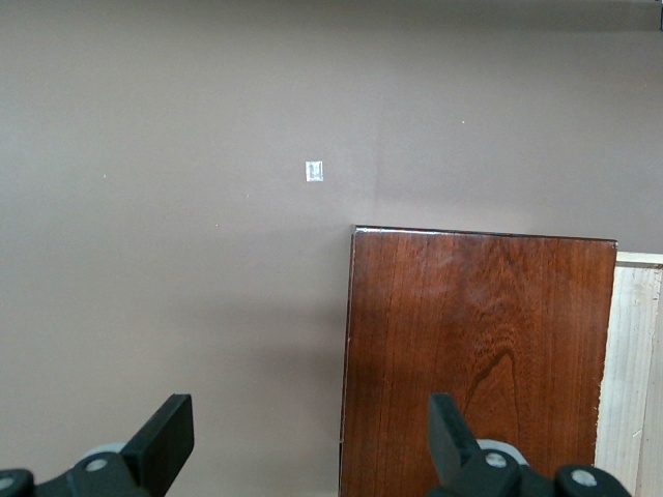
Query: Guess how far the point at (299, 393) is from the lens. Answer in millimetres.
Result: Looks like 619 millimetres.
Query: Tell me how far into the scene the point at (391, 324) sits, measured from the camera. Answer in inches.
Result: I'd estimate 15.6 inches.
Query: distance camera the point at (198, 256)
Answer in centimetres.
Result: The point at (198, 256) sits about 60.7 centimetres away.
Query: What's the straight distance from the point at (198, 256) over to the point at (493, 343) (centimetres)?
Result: Best guess: 42.9 centimetres.
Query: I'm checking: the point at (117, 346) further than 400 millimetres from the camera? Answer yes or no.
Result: Yes
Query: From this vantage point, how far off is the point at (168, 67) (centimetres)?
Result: 58.7 centimetres.
